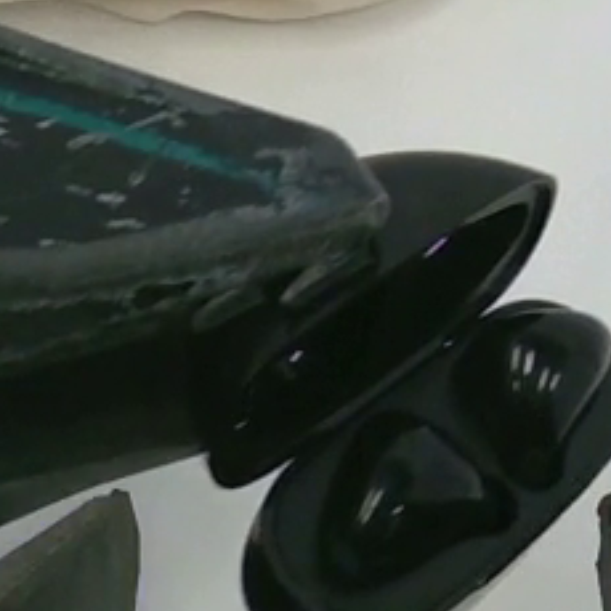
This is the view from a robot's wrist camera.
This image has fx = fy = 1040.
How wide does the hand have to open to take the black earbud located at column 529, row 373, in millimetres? Approximately 13 millimetres
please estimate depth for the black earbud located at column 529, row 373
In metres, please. Approximately 0.093 metres
